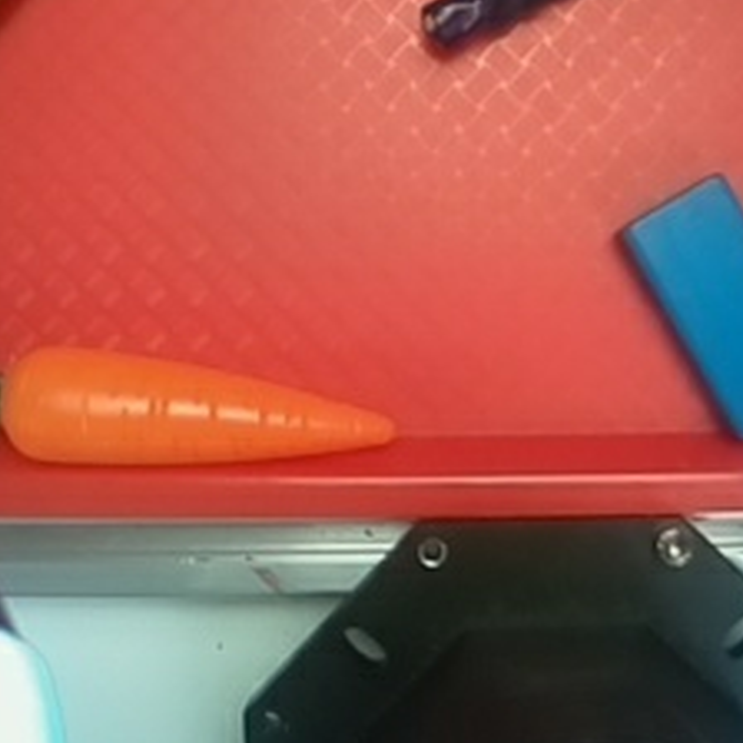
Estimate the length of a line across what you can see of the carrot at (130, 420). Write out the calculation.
Real size ≈ 2.6 cm
Edge pixels: (129, 461), (133, 355)
Size in pixels = √((133 - 129)² + (461 - 355)²) = 106 px
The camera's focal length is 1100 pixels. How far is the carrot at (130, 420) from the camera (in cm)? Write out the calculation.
Distance = focal length × real size / size in pixels = 1100 × 2.6 / 106 = 27.0 cm
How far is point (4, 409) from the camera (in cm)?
26.3
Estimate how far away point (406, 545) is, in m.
0.27
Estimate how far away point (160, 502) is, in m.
0.27
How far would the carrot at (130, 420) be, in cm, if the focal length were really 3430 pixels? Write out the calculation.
Distance = focal length × real size / size in pixels = 3430 × 2.6 / 106 = 84.1 cm
